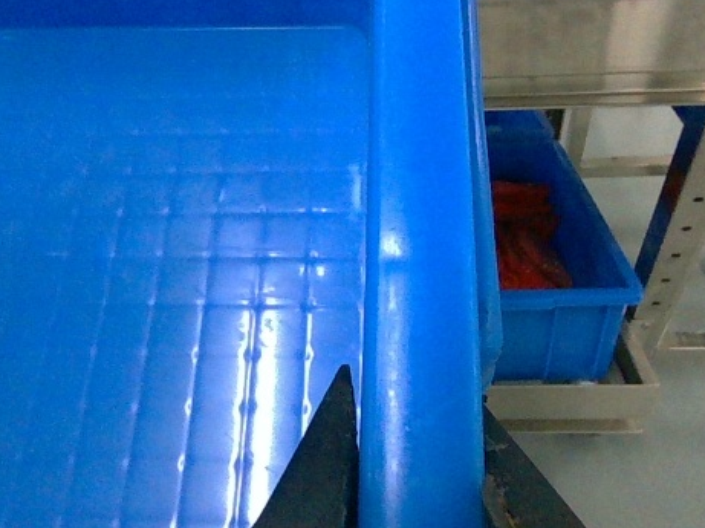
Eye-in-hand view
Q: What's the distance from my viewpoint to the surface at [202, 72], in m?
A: 0.294
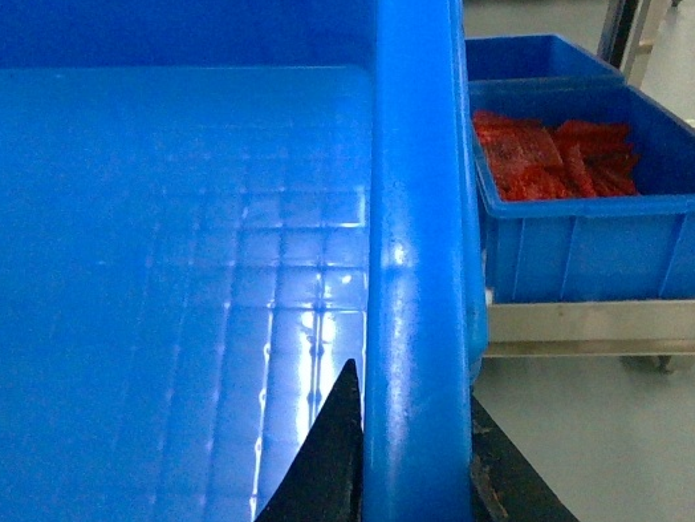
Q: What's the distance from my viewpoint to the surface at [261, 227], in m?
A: 0.271
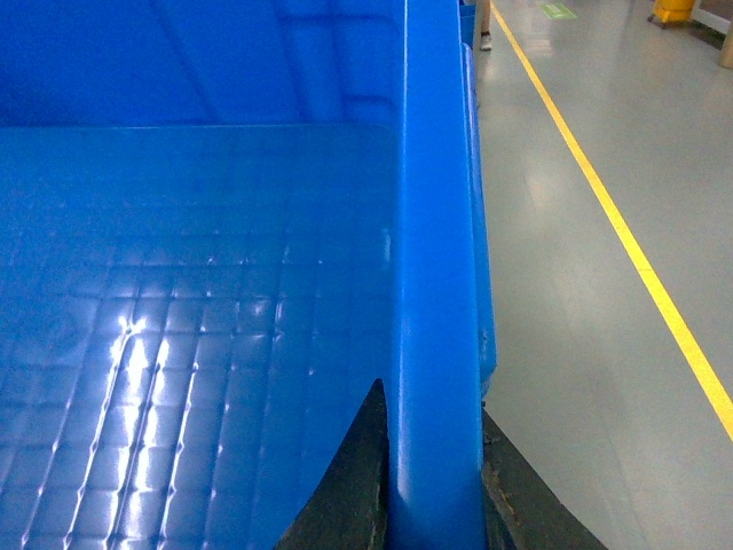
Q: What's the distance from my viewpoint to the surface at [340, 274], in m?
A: 0.265
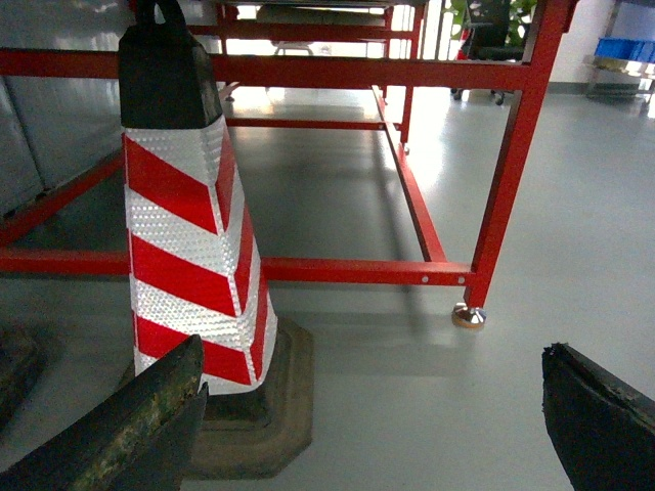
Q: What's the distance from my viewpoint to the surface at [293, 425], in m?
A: 0.678
